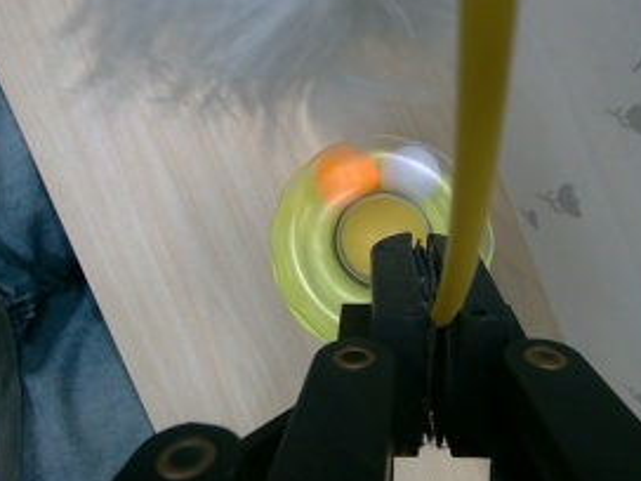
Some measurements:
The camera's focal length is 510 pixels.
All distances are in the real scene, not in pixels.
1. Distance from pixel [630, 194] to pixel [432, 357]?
Looks like 15.7cm.
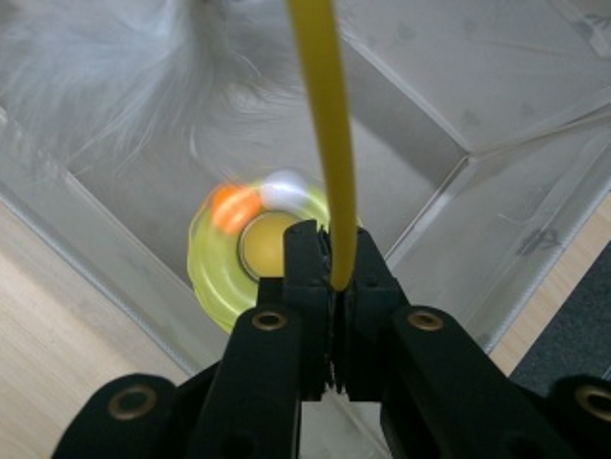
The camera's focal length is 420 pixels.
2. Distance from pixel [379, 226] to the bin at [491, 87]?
Looks like 14.4cm.
